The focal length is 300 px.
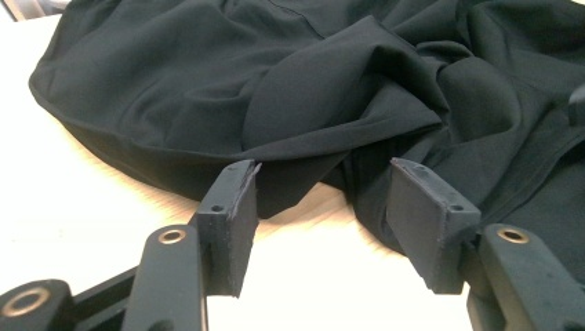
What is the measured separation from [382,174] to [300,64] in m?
0.076

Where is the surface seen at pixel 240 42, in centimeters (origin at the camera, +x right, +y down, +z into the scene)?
(-4.9, -11.8, 28.3)

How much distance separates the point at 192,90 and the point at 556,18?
30.0cm

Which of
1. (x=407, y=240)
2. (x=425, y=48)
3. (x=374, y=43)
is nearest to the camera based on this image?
(x=407, y=240)

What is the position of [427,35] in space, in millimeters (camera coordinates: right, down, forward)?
(108, -105, 239)

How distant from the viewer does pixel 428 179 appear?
8.7 centimetres

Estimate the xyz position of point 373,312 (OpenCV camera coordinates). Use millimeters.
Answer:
(39, 71, 145)

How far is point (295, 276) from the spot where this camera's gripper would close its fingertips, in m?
0.065

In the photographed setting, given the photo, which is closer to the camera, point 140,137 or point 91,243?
point 91,243

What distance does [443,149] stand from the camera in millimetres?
178

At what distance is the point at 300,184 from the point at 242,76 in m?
0.132

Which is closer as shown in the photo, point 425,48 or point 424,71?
point 424,71

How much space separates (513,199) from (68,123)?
0.924ft

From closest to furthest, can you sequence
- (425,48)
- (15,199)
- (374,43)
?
(374,43), (15,199), (425,48)

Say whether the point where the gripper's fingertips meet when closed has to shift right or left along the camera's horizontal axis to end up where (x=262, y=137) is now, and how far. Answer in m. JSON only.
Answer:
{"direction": "left", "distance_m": 0.026}

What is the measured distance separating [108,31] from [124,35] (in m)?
0.035

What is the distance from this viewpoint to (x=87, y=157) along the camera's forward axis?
0.197 m

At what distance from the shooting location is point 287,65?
0.164 m

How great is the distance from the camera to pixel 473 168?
0.170 meters

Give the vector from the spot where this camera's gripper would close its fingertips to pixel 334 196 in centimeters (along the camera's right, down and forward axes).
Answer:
(1.6, 1.2, 7.3)

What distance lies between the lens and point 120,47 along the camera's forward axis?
9.54 inches

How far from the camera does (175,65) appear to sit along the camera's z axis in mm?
255

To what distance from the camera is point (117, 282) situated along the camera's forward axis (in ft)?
0.211

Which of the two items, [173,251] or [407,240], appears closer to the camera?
[173,251]

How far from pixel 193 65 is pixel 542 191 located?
266 mm

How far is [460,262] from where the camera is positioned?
0.074 metres

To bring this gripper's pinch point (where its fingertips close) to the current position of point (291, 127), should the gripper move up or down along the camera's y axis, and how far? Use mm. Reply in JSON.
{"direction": "up", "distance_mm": 27}
